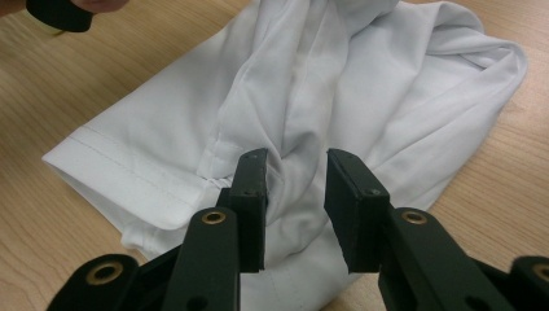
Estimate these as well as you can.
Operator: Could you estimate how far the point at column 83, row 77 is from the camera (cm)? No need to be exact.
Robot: 19 centimeters
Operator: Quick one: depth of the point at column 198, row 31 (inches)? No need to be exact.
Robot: 8 inches
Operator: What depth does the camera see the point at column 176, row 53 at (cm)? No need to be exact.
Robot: 19 centimeters
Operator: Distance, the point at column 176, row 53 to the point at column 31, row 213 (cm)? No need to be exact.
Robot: 12 centimeters
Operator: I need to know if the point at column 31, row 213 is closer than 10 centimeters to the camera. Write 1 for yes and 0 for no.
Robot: 0
